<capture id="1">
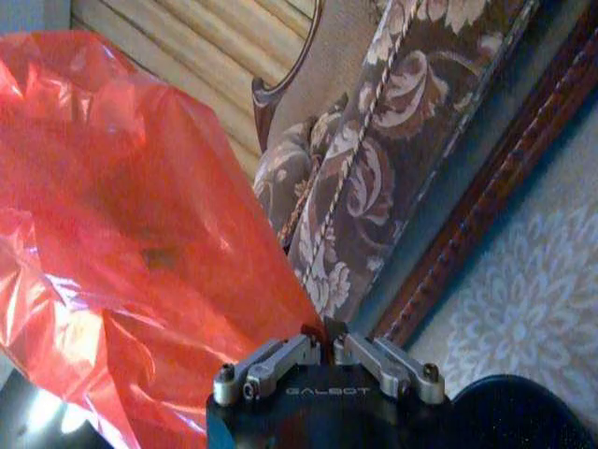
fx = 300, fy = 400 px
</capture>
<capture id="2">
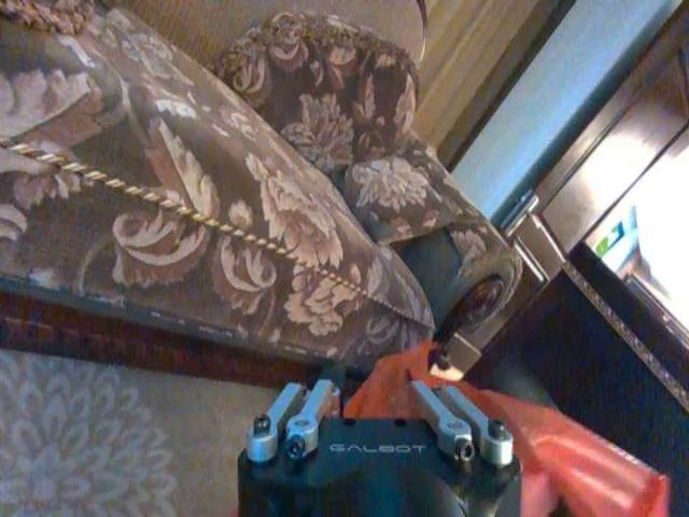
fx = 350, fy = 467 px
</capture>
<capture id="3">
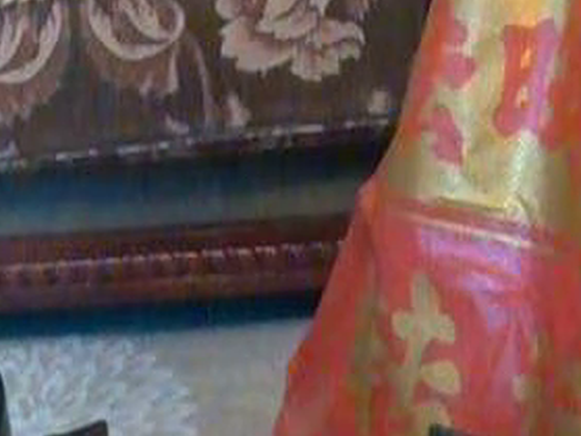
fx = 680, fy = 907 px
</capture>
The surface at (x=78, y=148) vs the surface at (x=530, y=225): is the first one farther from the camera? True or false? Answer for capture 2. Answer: false
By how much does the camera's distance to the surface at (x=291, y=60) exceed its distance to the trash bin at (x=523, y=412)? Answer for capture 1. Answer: 184.4 cm
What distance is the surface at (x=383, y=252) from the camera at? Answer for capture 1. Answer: 71.0 cm
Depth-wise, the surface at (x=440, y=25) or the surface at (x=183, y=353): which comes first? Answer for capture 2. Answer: the surface at (x=183, y=353)
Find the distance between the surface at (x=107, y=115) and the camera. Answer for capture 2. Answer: 49.4 cm
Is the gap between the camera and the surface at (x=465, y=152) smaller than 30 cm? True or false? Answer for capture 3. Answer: true
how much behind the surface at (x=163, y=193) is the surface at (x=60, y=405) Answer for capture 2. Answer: 15.5 cm
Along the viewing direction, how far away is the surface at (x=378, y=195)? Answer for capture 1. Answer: 67.1 cm
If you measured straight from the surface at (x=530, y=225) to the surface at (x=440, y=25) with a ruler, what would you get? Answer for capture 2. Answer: 124.8 cm
